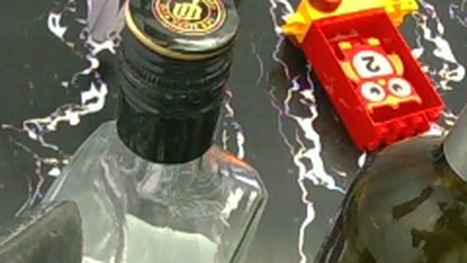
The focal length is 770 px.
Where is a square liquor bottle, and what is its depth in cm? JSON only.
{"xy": [162, 242], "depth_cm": 23.0}
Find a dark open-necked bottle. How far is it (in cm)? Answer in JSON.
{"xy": [423, 262], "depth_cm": 26.6}
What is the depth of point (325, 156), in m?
0.54
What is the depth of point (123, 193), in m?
0.23
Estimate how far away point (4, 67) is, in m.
0.52
